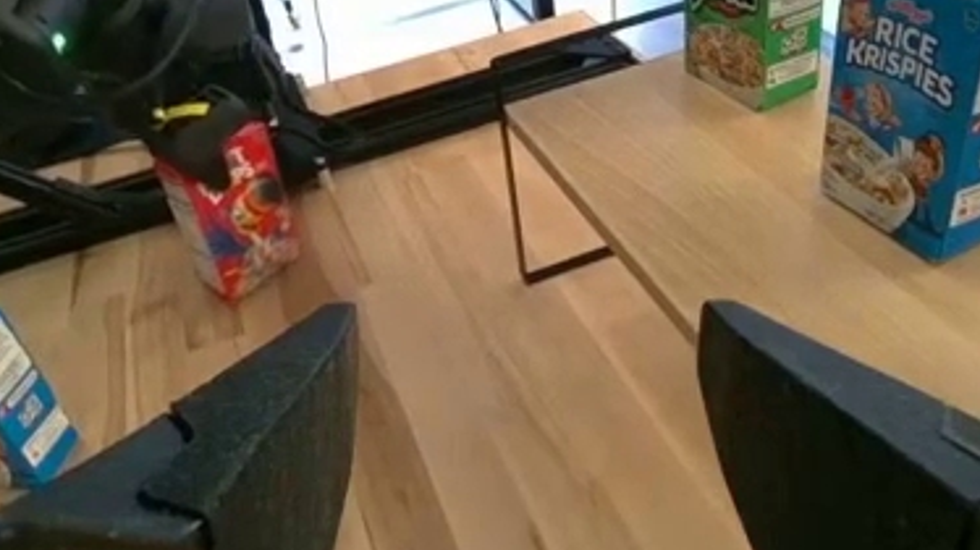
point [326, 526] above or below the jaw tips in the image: below
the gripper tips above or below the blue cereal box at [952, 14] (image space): below
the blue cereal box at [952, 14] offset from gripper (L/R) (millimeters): right by 176
